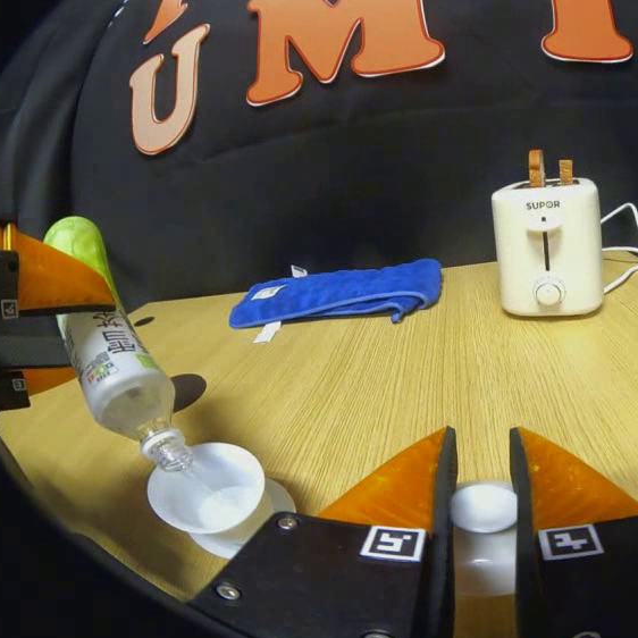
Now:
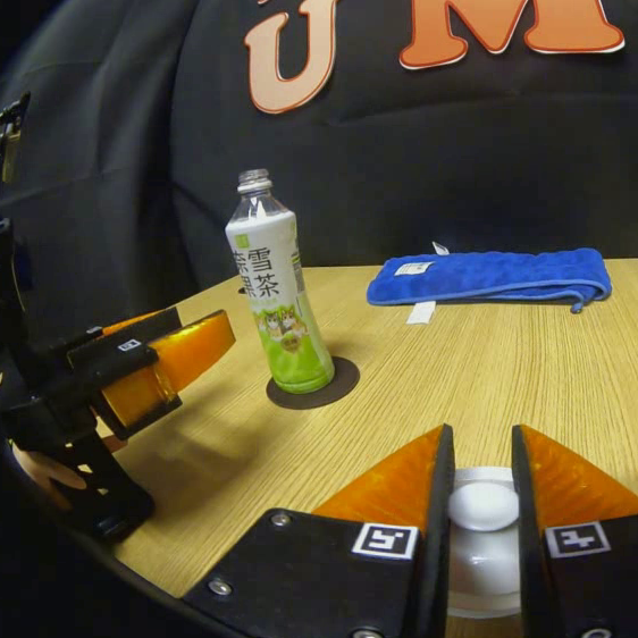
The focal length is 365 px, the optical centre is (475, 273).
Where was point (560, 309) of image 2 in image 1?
[382, 320]
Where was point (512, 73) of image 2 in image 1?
[342, 99]
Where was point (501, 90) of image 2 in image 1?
[332, 117]
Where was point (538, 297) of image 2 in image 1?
[364, 311]
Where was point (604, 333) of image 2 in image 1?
[417, 341]
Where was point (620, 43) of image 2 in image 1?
[440, 57]
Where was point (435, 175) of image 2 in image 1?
[282, 203]
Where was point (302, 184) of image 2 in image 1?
[178, 220]
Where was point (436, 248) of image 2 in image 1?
[294, 271]
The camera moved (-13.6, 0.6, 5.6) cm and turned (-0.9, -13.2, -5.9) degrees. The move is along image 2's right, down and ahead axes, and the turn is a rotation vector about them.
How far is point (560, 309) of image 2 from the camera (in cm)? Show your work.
Same point in image 1: (382, 320)
Lens distortion: too large to triangulate
Estimated depth ≈ 47.9 cm
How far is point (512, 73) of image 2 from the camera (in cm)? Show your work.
Same point in image 1: (342, 99)
Lens distortion: too large to triangulate
Estimated depth ≈ 53.6 cm
